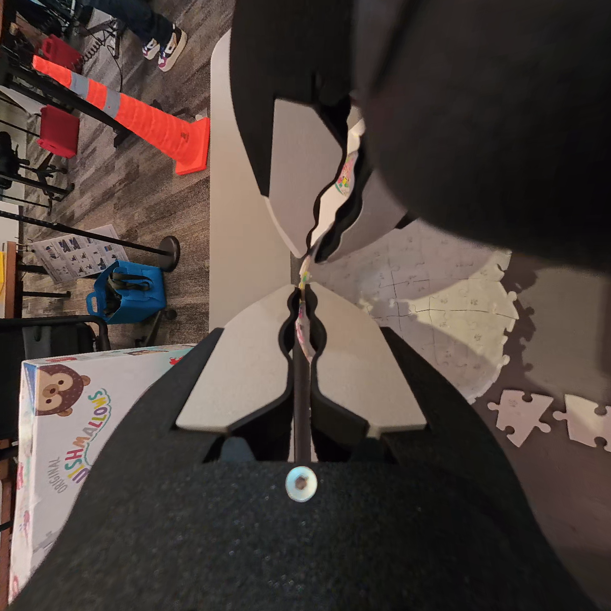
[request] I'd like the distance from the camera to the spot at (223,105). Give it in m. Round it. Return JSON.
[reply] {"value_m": 0.38}
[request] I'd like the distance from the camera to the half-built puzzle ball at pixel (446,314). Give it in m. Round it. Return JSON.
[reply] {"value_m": 0.18}
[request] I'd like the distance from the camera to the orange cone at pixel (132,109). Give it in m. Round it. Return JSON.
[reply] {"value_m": 1.27}
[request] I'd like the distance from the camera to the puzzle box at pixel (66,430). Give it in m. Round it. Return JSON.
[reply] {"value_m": 0.20}
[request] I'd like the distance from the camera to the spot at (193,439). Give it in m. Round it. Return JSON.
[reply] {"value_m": 0.06}
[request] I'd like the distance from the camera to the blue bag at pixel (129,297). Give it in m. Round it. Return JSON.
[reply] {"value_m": 1.54}
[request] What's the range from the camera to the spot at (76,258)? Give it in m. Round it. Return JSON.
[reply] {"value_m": 1.65}
